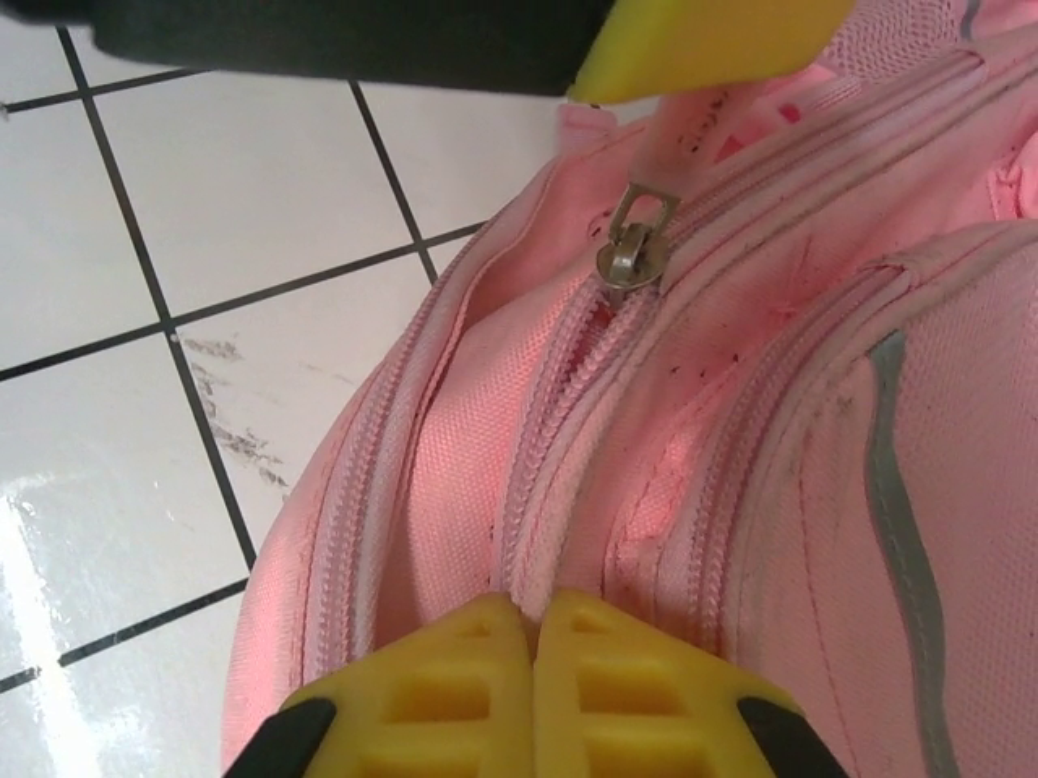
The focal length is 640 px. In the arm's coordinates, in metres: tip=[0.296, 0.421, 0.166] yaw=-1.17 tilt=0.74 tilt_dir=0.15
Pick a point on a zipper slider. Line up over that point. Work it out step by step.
Zipper slider: at (636, 243)
Going straight down, the gripper lands at: (438, 587)
Gap right in the picture ≈ 0.016 m
Gap up in the picture ≈ 0.058 m
Picture right, in the arm's axes = (cos(yaw), sin(yaw)) = (cos(-1.17), sin(-1.17)) = (0.390, -0.921)
Picture up, in the arm's axes = (-sin(yaw), cos(yaw)) = (0.921, 0.390)
Move = gap right × picture right + gap up × picture up = 0.016 × (0.390, -0.921) + 0.058 × (0.921, 0.390) = (0.060, 0.008) m
Target = tip + move = (0.296, 0.421) + (0.060, 0.008) = (0.356, 0.429) m
Length of the move = √(0.060² + 0.008²) = 0.061 m
Lined up to begin with (within 0.02 m)? 0.061 ≥ 0.02, so no
